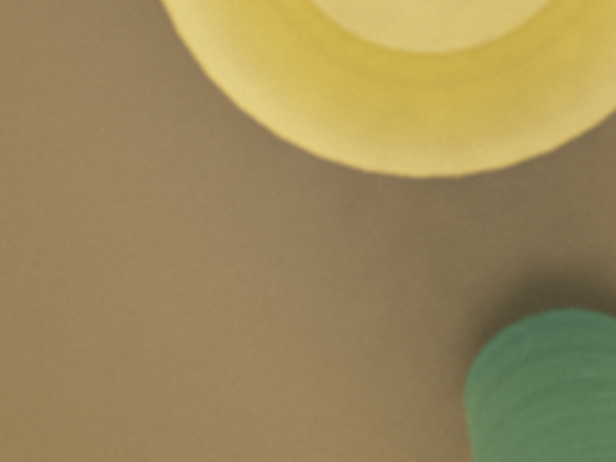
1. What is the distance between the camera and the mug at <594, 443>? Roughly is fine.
35 cm.
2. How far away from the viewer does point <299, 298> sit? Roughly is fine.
42 cm.
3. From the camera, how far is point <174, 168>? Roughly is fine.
40 cm.
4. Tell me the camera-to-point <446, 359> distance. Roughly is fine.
43 cm.
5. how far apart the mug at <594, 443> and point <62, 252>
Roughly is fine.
19 cm.
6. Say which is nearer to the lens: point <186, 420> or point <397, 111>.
Point <397, 111>.
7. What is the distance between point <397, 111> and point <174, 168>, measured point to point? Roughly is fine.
8 cm.
